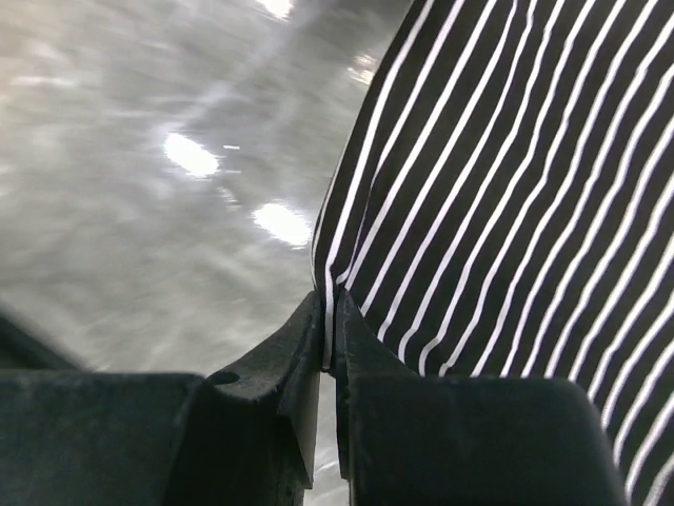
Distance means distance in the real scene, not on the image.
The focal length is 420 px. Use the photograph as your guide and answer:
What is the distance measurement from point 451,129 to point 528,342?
0.099 meters

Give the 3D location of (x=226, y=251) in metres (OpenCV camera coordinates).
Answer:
(-0.056, 0.000, 0.195)

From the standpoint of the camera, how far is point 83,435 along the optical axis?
0.100 ft

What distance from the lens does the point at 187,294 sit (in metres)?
0.201

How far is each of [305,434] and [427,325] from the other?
10.9cm

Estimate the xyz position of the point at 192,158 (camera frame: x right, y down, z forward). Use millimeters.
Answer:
(-69, -42, 187)

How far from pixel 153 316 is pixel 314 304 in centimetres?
11.7

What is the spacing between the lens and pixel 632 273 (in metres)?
0.172

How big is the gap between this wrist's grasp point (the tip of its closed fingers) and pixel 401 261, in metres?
0.044

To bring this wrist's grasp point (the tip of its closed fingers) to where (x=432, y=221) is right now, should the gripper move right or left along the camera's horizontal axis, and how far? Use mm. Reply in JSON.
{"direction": "right", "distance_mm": 42}

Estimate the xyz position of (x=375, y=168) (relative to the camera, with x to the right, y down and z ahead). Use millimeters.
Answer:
(12, -34, 172)

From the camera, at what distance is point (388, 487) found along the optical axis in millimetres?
28

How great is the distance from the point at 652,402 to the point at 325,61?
0.206 meters

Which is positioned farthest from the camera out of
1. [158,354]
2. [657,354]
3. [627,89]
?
[158,354]

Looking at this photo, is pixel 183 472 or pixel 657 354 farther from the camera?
pixel 657 354

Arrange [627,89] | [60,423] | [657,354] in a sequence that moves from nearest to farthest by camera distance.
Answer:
1. [60,423]
2. [627,89]
3. [657,354]

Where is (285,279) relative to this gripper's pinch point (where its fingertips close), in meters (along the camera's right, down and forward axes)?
(-0.023, -0.005, 0.046)

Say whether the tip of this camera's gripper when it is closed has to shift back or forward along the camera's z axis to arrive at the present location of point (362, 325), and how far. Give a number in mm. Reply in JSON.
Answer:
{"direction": "back", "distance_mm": 41}

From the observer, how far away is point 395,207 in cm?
17.5

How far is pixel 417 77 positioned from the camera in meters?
0.165

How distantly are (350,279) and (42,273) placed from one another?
15.6 cm

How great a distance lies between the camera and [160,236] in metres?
0.196

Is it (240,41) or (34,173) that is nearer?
(240,41)

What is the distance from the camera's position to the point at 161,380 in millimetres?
33

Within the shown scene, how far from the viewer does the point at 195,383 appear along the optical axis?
0.113 feet

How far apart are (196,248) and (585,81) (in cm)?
17.9
